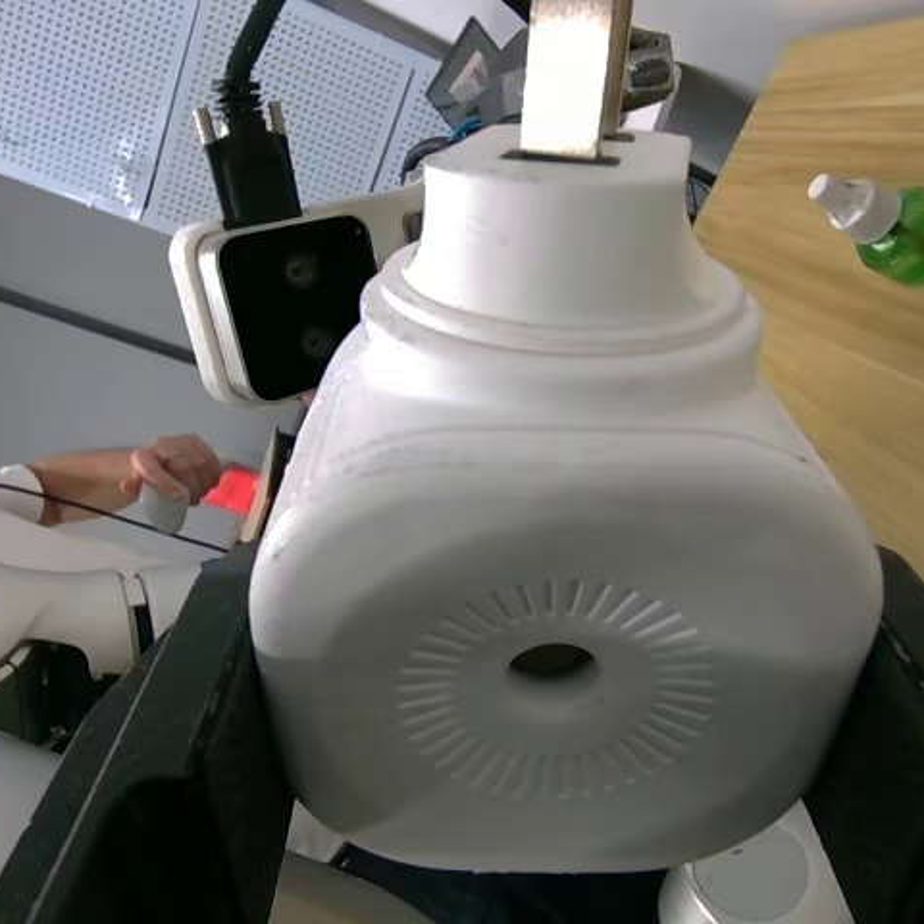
<question>Determine whether the white cap is narrower than 0.06 metres.
a) Yes
b) No</question>
<answer>a</answer>
<question>Tell me the distance from the viewpoint to the green bottle.
a) 0.753 metres
b) 0.527 metres
c) 0.369 metres
d) 0.258 metres</question>
<answer>c</answer>
<question>Can you tell how far the white cap is from the camera?
a) 0.184 metres
b) 0.363 metres</question>
<answer>b</answer>
